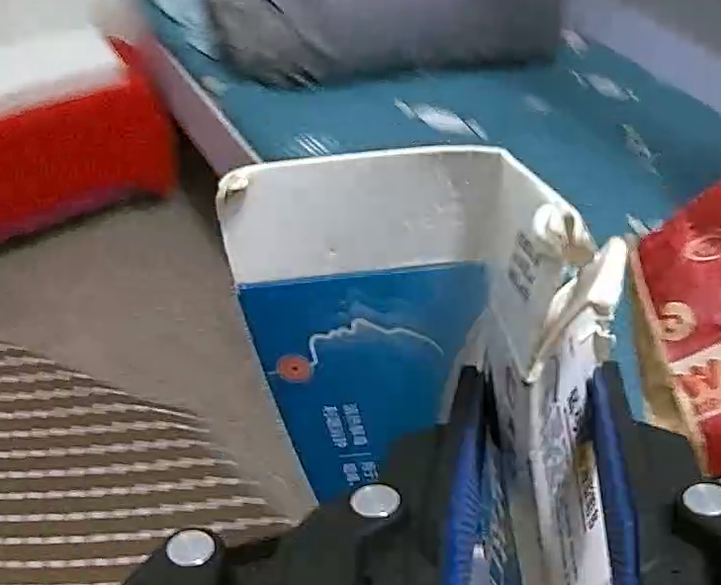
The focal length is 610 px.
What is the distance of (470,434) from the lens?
0.094 metres

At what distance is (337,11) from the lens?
1.086 m

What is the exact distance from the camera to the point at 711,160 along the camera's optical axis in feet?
3.827

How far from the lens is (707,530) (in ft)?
0.206

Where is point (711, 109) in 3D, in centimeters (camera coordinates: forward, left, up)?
(139.2, -93.6, 49.8)

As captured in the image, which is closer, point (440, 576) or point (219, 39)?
point (440, 576)

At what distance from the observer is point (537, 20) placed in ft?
4.386

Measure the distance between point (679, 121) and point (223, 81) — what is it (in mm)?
1083

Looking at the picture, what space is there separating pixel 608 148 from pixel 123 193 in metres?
1.137

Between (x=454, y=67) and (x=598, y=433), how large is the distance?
1.360 meters

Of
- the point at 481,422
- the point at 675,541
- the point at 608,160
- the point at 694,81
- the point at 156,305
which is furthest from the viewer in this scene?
the point at 694,81

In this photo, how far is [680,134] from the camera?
125.5 centimetres

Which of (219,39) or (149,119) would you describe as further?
(149,119)

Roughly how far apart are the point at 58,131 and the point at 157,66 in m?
0.313

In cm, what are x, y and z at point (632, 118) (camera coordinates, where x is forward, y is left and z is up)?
(128.0, -62.8, 41.1)

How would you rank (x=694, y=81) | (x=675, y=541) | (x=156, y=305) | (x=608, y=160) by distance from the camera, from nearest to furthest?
(x=675, y=541)
(x=608, y=160)
(x=156, y=305)
(x=694, y=81)

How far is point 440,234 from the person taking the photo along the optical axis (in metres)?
0.117

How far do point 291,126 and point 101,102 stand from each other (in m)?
0.510

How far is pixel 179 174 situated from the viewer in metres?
1.601

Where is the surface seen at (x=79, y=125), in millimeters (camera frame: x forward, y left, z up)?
(1225, 650, 339)

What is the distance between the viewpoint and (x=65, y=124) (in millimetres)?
1200

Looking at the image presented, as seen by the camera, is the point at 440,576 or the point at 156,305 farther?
the point at 156,305

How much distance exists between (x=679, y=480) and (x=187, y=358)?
47.33 inches
